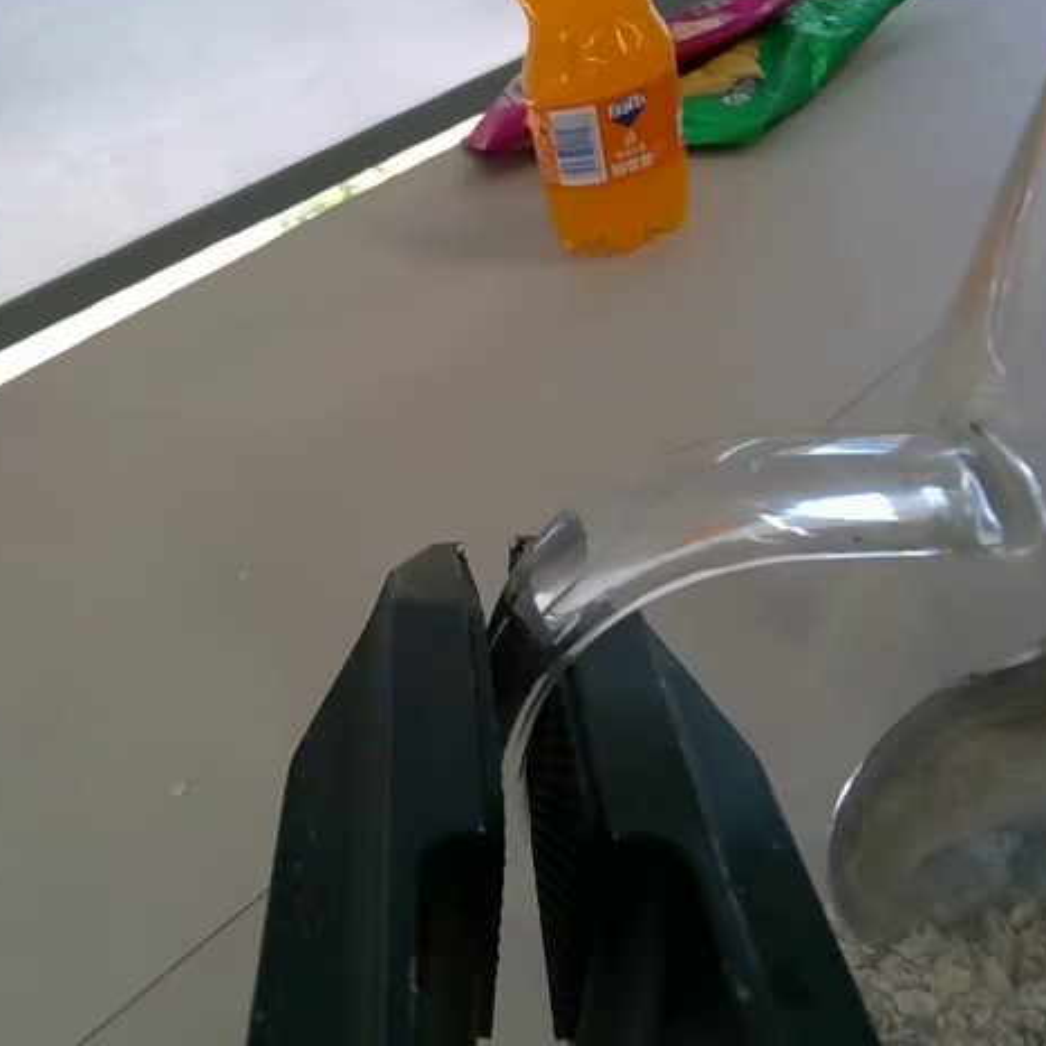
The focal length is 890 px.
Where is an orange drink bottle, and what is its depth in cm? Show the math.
Position in the image: (603, 88)
Endpoints: (530, 116), (676, 94)
Apparent size = √((676 − 530)² + (116 − 94)²) = 148 px
True size ≈ 5.9 cm
Distance = focal length × true size / apparent size = 890 × 5.9 / 148 = 35.5 cm
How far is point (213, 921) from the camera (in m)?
0.181
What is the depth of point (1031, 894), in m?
0.126
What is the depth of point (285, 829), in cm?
6.5
